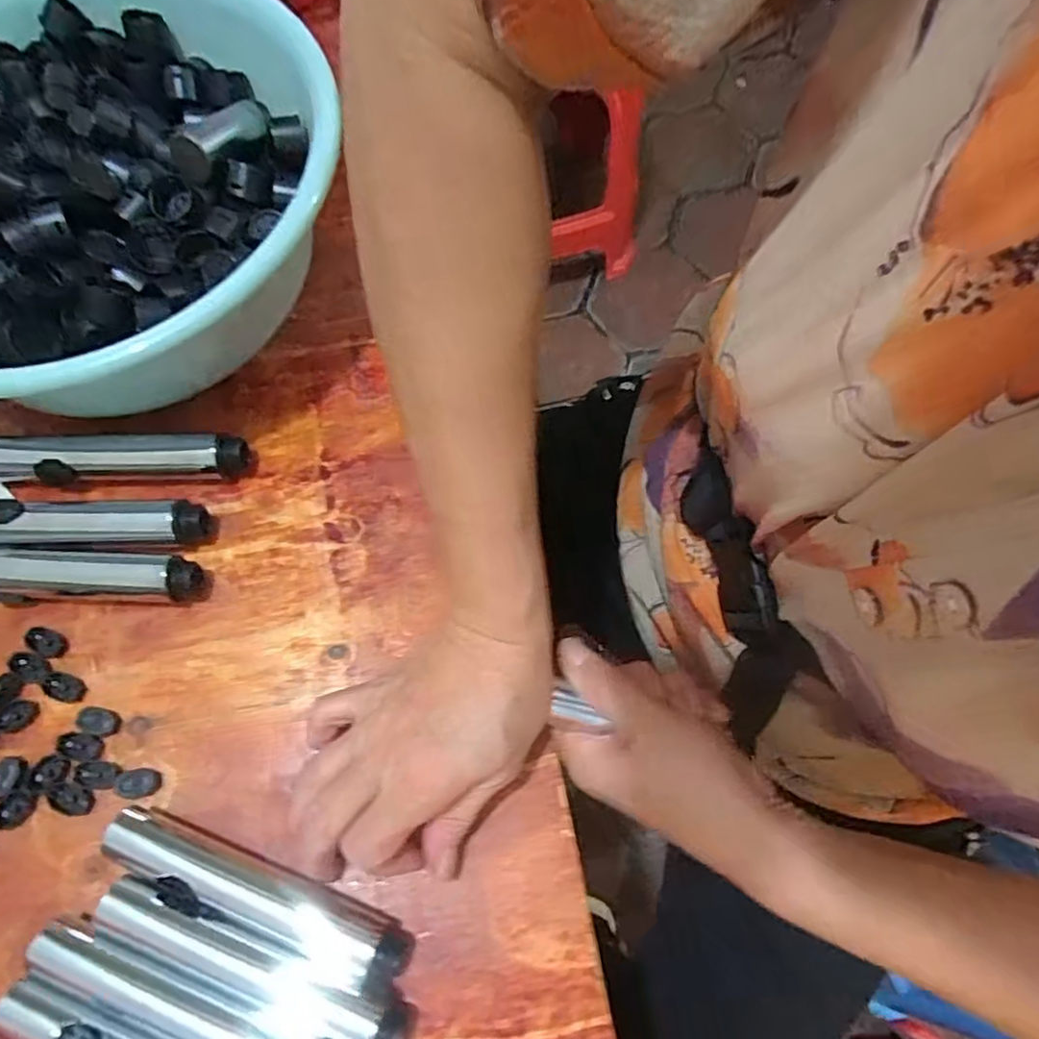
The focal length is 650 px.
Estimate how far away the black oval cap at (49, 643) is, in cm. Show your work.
Opposite edges: (24, 643), (69, 643)
Actual span ≈ 2.5 cm
Span in pixels = 69 − 24 = 45 px
Distance = focal length × actual span / span in pixels = 650 × 2.5 / 45 = 36.1 cm
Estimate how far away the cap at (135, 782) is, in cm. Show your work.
Opposite edges: (113, 788), (163, 778)
Actual span ≈ 2.6 cm
Span in pixels = √((163 − 113)² + (788 − 778)²) = 51 px
Distance = focal length × actual span / span in pixels = 650 × 2.6 / 51 = 33.1 cm
